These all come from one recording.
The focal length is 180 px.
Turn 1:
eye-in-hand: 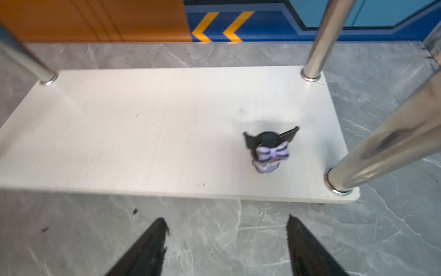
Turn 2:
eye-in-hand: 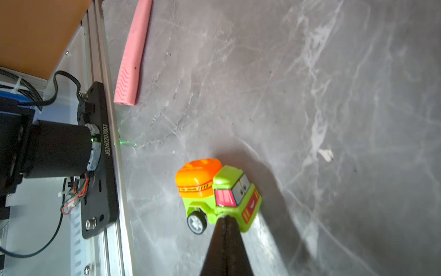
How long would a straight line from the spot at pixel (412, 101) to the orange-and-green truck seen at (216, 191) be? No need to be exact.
approximately 0.11m
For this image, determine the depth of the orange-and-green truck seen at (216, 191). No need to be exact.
approximately 0.10m
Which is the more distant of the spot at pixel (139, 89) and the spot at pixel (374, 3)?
the spot at pixel (139, 89)
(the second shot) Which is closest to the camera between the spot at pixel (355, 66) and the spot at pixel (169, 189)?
the spot at pixel (355, 66)
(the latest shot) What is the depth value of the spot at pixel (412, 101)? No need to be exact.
approximately 0.08m
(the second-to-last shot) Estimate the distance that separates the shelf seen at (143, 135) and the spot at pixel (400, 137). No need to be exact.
approximately 0.27m
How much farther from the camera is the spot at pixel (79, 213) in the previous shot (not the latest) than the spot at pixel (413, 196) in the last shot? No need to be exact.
0.20m
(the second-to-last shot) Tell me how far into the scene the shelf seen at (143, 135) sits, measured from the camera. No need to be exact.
approximately 0.25m
